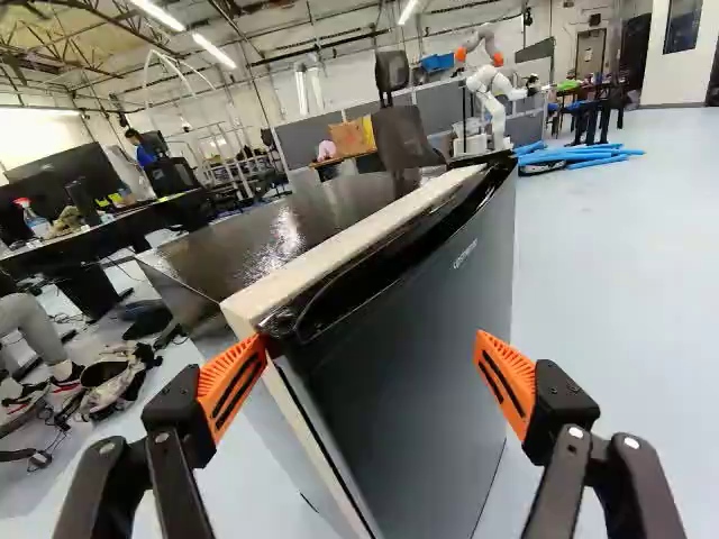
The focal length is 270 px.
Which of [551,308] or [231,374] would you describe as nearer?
[231,374]

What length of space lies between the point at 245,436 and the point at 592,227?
235.9cm

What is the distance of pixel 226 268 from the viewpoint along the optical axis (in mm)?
256

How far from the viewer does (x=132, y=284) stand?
287.9 cm

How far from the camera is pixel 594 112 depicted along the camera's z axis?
3304mm

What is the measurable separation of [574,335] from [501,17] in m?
9.401

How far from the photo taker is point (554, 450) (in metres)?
0.098

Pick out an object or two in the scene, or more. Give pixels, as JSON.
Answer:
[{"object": "dark-paned window", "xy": [682, 24]}]

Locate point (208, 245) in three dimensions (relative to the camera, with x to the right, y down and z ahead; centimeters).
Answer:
(-20.8, -4.5, 34.3)

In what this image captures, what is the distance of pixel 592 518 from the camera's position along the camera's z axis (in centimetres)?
60.3

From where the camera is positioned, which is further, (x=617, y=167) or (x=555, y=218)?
(x=617, y=167)

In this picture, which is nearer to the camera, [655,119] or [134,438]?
[134,438]

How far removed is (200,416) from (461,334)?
0.298 m

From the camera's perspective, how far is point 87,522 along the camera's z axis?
0.243 feet

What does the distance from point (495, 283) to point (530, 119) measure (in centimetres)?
410.3

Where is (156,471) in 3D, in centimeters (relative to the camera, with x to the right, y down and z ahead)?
(-7.4, 6.6, 9.1)

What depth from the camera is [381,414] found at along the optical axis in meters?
0.230

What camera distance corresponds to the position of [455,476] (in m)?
0.431
